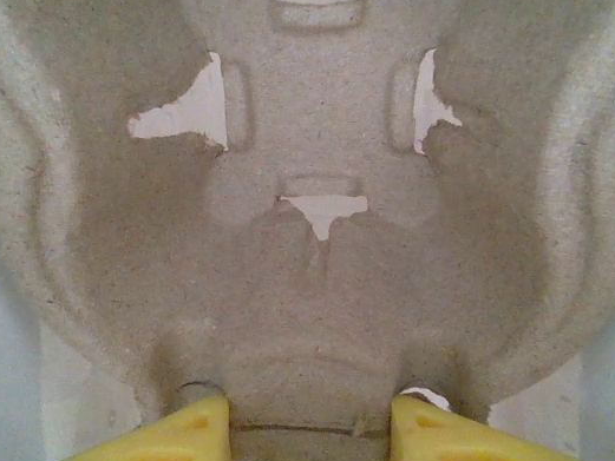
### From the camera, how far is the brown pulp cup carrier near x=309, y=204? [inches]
4.4 in

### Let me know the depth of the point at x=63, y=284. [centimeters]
8.4 cm

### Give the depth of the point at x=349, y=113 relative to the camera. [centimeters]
10.6 cm

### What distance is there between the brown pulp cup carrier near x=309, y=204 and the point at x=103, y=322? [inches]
2.0 in

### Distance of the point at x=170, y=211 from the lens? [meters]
0.101 m

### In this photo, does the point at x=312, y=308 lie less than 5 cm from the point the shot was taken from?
No

